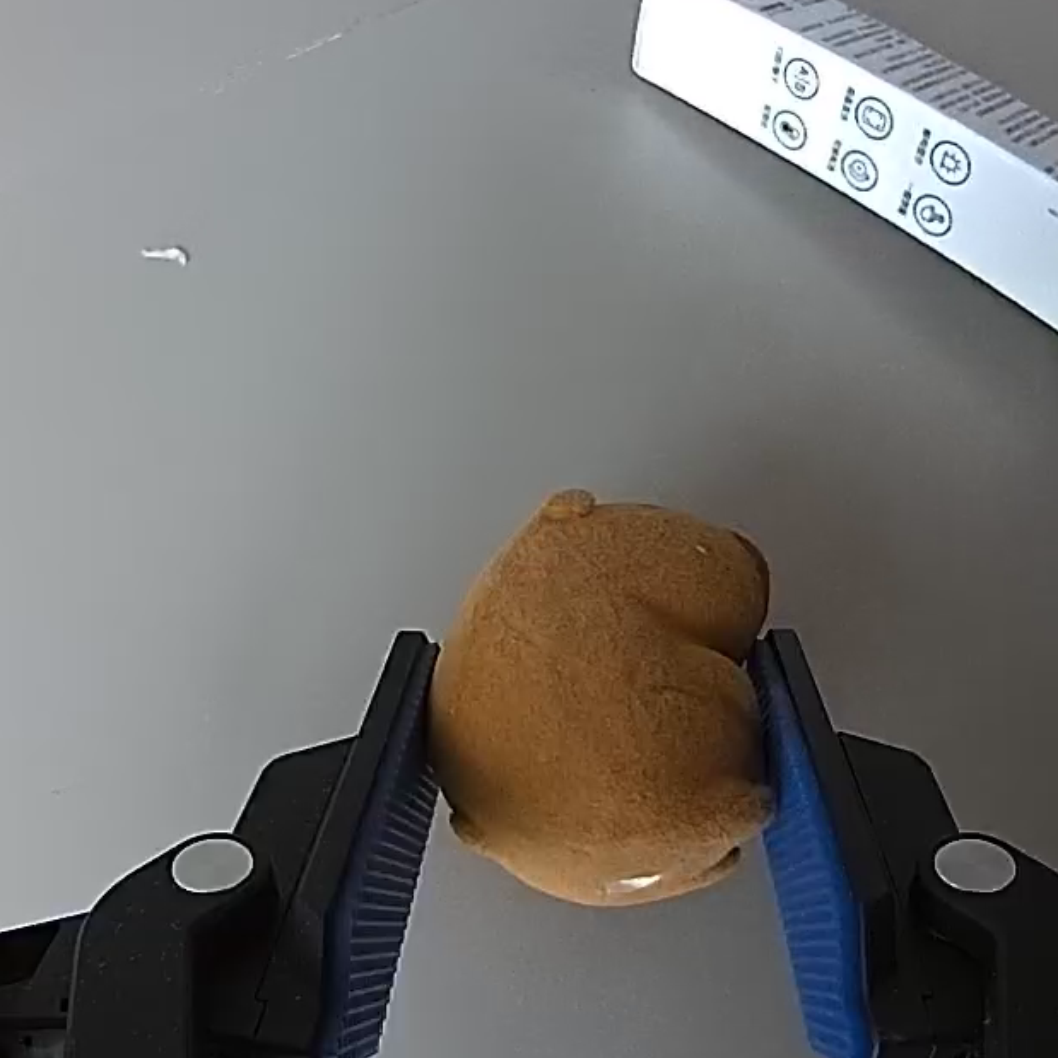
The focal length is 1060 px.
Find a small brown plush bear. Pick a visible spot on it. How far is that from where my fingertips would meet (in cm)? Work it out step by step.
Where the fingertips would meet: at (600, 707), depth ≈ 13.1 cm
Small brown plush bear: at (592, 720), depth ≈ 9.6 cm
Ahead = object depth − fingertip depth = 9.6 − 13.1 = -3.5 cm
Right of the fingertips ≈ -0.1 cm
Down from the fingertips ≈ -0.8 cm
Total distance = √(ahead² + right² + down²) = √((-3.5)² + (-0.1)² + (-0.8)²) = 3.6 cm
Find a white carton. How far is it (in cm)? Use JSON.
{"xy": [800, 72], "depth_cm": 19.1}
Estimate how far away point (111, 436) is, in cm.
16.0
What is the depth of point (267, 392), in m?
0.17
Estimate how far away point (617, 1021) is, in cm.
12.0
